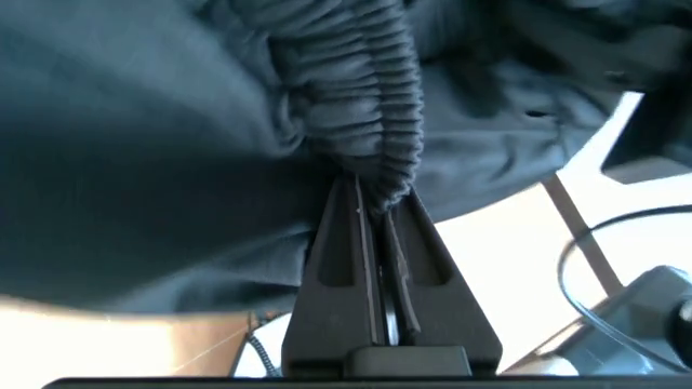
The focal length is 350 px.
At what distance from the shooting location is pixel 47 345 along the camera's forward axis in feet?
3.142

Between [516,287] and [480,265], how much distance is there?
0.581ft

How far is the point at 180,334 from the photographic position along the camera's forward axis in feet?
3.439

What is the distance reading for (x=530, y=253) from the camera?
145.2 cm

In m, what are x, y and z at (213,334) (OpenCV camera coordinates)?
(-0.390, 0.424, 1.073)

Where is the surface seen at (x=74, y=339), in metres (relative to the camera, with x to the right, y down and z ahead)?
(-0.743, 0.402, 0.974)

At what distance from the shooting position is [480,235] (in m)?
1.412

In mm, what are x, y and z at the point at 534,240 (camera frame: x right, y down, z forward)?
(809, 189, 1473)

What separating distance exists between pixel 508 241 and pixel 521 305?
0.828 feet

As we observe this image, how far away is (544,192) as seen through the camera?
1.534m

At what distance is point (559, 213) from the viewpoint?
154.2 centimetres

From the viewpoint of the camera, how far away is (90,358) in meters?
0.973

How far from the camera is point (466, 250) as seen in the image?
1.381 metres

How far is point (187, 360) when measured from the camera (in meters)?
1.031
